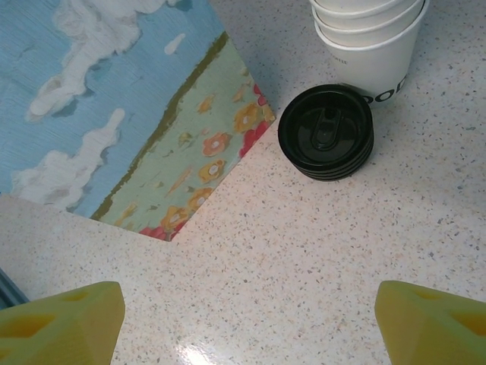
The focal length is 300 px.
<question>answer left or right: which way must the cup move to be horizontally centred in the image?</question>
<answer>Left</answer>
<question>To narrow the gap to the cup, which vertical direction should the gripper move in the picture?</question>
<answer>Up</answer>
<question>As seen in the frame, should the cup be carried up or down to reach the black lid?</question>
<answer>Down</answer>
